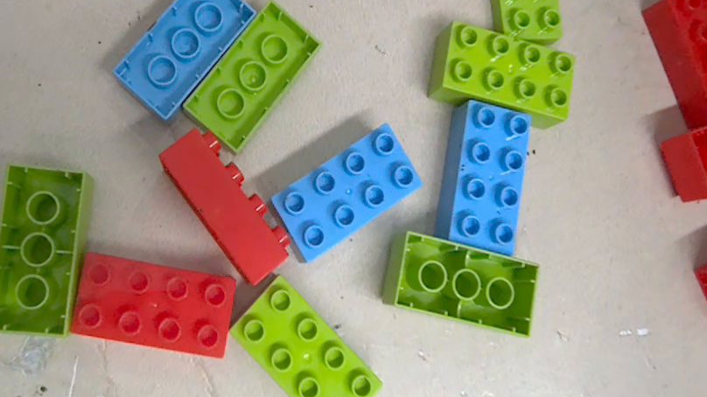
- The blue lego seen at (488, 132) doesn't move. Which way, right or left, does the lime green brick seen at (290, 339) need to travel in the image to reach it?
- right
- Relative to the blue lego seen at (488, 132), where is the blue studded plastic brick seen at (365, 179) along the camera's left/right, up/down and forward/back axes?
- 5.9 cm left, 2.1 cm down, 1.0 cm back
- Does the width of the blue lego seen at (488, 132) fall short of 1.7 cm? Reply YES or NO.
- NO
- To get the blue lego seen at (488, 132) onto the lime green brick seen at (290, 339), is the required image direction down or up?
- down
